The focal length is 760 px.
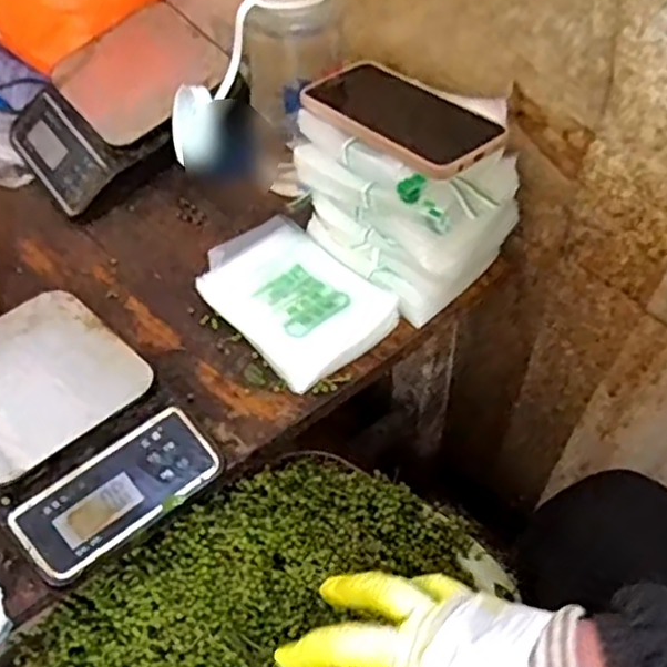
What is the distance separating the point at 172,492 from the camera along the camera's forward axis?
52.9cm

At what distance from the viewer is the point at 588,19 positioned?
0.56 m

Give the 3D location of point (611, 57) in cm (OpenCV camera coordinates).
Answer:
(18.8, -18.3, 55.7)

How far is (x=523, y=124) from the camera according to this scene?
2.101 ft

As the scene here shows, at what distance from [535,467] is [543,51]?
0.44m

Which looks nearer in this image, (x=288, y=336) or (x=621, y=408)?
(x=288, y=336)

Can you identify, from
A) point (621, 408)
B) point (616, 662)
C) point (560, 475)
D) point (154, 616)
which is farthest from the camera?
point (560, 475)

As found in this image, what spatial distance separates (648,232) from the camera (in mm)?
601

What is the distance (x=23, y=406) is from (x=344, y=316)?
0.26m

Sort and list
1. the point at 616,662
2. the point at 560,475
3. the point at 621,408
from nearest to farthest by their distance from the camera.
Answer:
the point at 616,662 → the point at 621,408 → the point at 560,475

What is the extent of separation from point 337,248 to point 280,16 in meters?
0.19

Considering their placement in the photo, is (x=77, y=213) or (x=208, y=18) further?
(x=208, y=18)

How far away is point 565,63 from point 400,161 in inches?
5.27

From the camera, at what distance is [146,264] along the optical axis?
71.0 centimetres

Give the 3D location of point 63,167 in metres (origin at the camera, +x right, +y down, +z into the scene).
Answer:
(-0.264, -0.157, 0.764)

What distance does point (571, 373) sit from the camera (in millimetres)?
741

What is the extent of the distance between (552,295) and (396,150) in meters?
0.21

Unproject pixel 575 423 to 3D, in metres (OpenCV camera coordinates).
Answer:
(0.235, 0.090, 0.736)

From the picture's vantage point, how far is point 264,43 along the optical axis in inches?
26.48

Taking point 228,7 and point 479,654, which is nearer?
point 479,654

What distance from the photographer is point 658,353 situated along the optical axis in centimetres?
63.3

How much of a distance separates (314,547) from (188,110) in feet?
1.29

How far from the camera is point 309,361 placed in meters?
0.61
